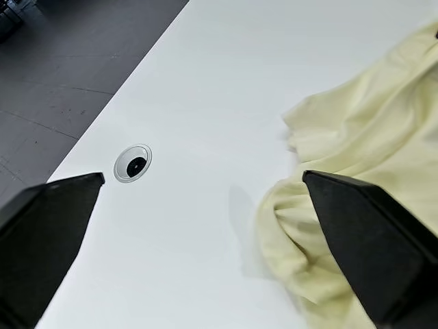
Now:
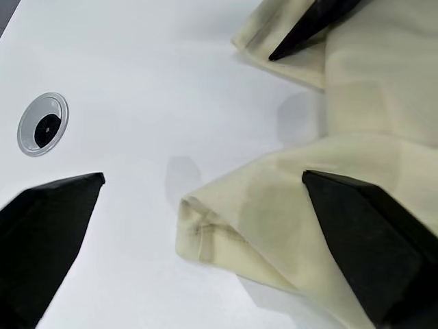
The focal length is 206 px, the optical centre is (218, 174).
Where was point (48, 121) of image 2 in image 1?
[137, 161]
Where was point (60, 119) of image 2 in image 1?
[146, 160]
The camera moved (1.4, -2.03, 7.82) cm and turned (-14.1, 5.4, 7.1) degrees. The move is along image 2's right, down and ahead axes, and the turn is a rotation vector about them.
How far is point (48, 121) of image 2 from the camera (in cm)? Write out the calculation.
In image 1: (137, 161)
Lens distortion: small
Without the rotation = (137, 161) rotated by (14.1, -5.4, -7.1) degrees = (105, 119)
Disparity in x = 105 - 48 = 57 px
Pixels from centre = 105 - 218 = -113 px
Depth = (focal length · move right - pixels from centre · move ahead) / disparity = (206 · 1.4 - (-113) · 7.82) / 57 = (288.4 - (-883.66)) / 57 = 1172.06 / 57 = 20.6 cm
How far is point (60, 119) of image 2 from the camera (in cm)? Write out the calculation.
In image 1: (146, 160)
Lens distortion: small
Without the rotation = (146, 160) rotated by (14.1, -5.4, -7.1) degrees = (115, 117)
Disparity in x = 115 - 60 = 55 px
Pixels from centre = 115 - 218 = -103 px
Depth = (focal length · move right - pixels from centre · move ahead) / disparity = (206 · 1.4 - (-103) · 7.82) / 55 = (288.4 - (-805.46)) / 55 = 1093.86 / 55 = 19.9 cm
